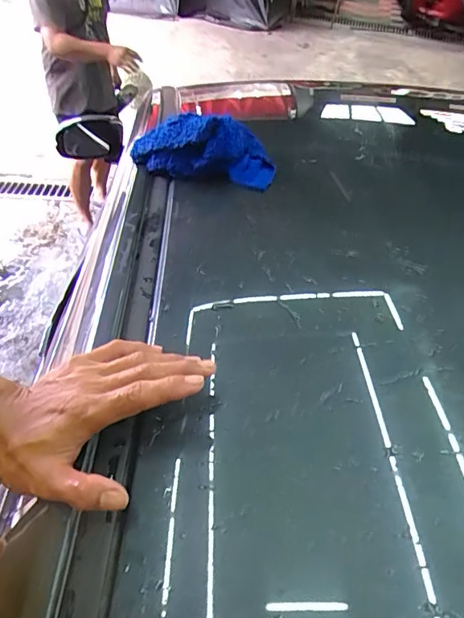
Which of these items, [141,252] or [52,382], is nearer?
[52,382]

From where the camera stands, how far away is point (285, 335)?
446 millimetres

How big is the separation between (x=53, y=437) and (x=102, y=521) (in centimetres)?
6.8

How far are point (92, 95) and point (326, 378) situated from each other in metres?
2.522

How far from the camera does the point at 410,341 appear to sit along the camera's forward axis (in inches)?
17.10

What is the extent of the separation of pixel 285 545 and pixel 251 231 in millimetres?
349

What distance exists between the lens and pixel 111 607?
0.993 ft

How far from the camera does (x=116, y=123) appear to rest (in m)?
1.776

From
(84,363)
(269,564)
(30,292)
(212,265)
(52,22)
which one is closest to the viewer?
(269,564)

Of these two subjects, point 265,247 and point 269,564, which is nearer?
point 269,564

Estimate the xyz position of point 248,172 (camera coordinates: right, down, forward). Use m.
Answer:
(0.022, -0.189, 0.647)

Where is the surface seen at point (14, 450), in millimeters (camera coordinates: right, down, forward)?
(-155, 101, 341)

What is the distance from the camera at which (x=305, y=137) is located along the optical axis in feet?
3.523

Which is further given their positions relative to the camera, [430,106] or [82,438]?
[430,106]

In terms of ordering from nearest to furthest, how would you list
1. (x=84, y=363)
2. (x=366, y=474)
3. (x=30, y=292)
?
1. (x=366, y=474)
2. (x=84, y=363)
3. (x=30, y=292)

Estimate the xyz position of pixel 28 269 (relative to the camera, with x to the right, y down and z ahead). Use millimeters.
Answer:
(-1175, -228, 2732)

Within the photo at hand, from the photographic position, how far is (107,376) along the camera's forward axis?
0.370 m

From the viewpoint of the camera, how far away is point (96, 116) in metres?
1.816

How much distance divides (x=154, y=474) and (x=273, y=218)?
0.339 meters

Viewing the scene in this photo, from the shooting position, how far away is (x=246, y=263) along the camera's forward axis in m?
0.515

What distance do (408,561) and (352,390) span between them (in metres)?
0.130

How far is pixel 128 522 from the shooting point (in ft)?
1.097

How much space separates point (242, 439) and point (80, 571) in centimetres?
14.0
